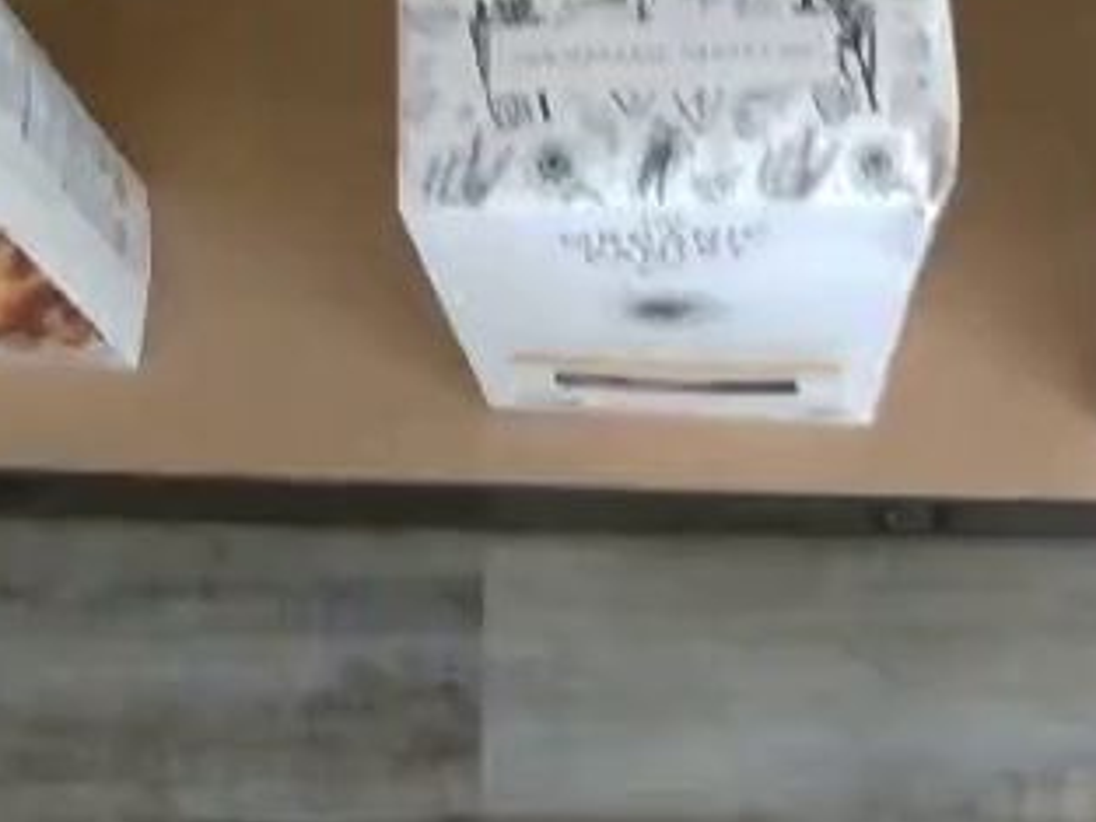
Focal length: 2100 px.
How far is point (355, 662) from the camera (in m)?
0.72
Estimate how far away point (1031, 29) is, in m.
0.66
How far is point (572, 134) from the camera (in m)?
0.47
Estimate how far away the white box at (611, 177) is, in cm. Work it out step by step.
Actual span ≈ 12.2 cm
Endpoints: (402, 175), (951, 181)
Span in pixels = √((951 - 402)² + (181 - 175)²) = 549 px
Distance from the camera = focal length × actual span / span in pixels = 2100 × 12.2 / 549 = 46.7 cm
